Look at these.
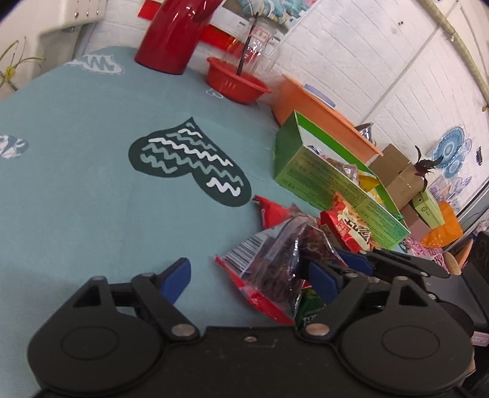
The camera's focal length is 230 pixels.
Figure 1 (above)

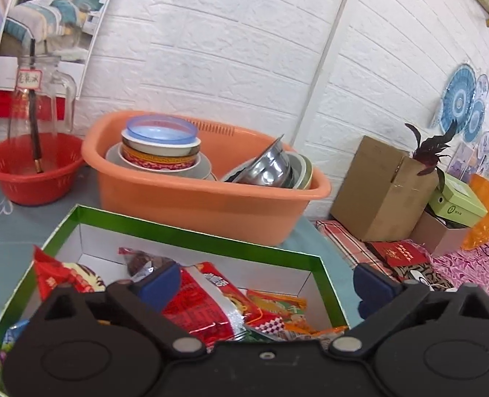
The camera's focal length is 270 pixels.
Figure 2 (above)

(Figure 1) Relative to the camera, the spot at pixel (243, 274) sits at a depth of 15.2 cm.
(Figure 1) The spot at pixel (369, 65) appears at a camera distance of 58.4 cm.
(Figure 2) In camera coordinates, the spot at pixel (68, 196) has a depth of 36.1 cm.
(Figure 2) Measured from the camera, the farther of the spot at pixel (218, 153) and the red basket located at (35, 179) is the spot at pixel (218, 153).
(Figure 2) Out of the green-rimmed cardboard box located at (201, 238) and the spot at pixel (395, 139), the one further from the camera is the spot at pixel (395, 139).
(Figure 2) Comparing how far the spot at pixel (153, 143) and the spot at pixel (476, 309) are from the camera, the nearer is the spot at pixel (476, 309).
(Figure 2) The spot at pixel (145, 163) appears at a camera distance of 31.9 cm.
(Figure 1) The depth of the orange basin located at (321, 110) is 44.3 cm.
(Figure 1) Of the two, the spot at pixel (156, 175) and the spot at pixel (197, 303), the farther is the spot at pixel (156, 175).
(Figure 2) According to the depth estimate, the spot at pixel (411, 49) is 56.5 cm from the camera.
